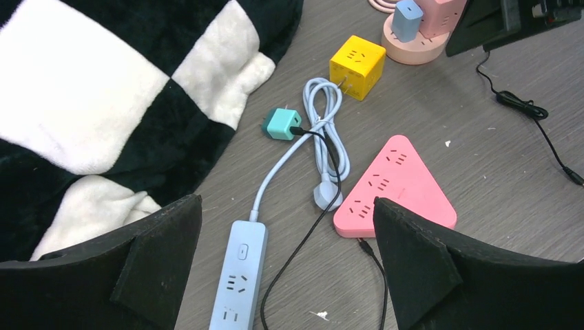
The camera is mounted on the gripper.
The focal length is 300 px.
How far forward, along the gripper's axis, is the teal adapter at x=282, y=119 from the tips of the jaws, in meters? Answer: Around 0.239 meters forward.
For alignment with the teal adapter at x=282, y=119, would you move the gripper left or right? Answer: Pretty sure it's left.
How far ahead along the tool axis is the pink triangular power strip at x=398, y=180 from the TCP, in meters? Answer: 0.135 meters from the fingertips.
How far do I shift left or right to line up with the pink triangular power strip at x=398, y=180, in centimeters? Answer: 13.1 centimeters to the right, more or less.
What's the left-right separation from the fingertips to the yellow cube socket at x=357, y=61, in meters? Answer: Should be 0.095 meters to the right.
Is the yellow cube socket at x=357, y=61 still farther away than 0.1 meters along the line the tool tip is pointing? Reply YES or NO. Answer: YES
